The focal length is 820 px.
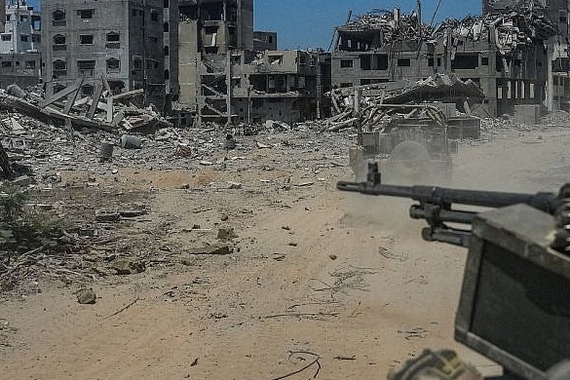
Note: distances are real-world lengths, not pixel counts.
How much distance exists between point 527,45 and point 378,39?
31.4 feet

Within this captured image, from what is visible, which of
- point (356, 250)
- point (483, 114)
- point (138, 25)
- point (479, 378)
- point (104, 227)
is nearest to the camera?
point (479, 378)

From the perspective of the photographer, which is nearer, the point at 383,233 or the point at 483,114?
the point at 383,233

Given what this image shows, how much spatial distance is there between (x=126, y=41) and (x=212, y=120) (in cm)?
718

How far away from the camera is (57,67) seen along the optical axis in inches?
2171

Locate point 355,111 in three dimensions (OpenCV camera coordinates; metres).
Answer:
(3.38, -3.76, 39.21)

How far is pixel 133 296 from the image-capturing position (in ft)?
34.2

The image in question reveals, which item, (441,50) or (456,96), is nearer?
(456,96)

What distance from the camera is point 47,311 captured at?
9867 millimetres

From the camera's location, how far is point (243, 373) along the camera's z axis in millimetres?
7550

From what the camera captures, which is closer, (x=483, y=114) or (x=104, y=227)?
(x=104, y=227)

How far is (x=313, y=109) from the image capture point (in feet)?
171

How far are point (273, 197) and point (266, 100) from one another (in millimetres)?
33200

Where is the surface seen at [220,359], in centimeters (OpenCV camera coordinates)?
(-58, 158, 800)

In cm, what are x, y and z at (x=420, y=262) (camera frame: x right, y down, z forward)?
(193, 104, 1163)

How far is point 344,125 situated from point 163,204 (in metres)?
22.8

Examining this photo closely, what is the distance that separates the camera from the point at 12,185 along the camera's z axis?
1584cm

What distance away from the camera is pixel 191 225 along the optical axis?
606 inches

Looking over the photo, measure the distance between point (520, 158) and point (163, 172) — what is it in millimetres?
10356

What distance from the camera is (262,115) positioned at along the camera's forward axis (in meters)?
52.1

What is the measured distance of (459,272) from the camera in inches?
435

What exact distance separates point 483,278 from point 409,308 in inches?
261

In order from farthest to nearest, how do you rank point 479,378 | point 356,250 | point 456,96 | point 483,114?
point 483,114 → point 456,96 → point 356,250 → point 479,378
